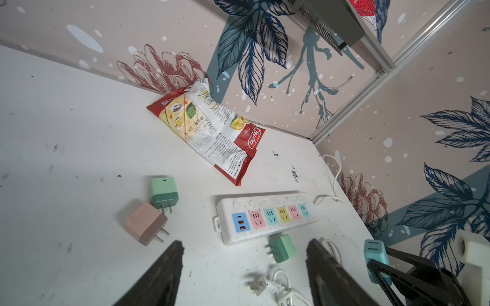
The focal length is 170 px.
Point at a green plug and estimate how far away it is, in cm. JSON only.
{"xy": [281, 244], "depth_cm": 35.7}
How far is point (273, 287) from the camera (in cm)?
29.4
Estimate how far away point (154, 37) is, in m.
0.429
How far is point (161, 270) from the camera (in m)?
0.071
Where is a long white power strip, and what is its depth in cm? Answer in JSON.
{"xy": [250, 218], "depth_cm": 35.1}
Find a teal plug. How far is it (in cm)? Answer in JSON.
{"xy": [375, 251], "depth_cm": 25.7}
